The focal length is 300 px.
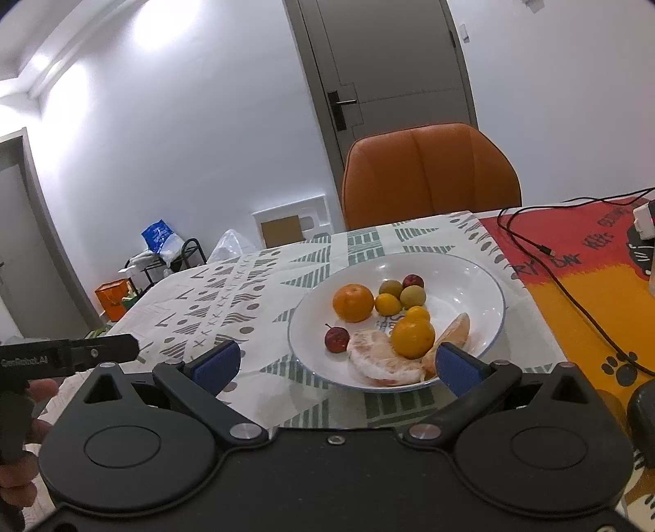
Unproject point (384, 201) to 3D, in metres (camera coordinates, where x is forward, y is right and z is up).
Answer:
(0.751, 0.121, 0.174)

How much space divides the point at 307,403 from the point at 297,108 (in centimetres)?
167.2

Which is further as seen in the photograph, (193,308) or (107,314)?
(107,314)

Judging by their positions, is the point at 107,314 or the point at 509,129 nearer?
the point at 509,129

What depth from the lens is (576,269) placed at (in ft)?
1.01

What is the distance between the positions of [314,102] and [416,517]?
70.63 inches

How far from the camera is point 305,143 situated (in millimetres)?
1644

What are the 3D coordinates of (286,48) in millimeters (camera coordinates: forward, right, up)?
(1381, -282, 1254)

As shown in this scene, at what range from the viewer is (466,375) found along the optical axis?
99mm

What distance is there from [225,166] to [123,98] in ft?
3.35

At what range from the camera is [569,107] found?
25.76 inches

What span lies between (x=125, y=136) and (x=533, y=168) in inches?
96.71

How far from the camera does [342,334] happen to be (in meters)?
0.29

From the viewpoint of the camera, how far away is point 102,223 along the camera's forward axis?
195.7 centimetres

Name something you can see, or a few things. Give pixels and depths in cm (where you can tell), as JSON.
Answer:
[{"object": "white plate", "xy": [487, 299], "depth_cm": 26.6}, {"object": "black cable", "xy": [587, 315]}, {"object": "orange chair", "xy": [430, 176], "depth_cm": 77.8}, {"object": "stem", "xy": [327, 325]}]

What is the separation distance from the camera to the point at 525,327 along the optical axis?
0.24m

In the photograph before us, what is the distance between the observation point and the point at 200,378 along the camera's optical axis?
0.09 metres

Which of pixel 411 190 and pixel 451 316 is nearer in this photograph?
pixel 451 316
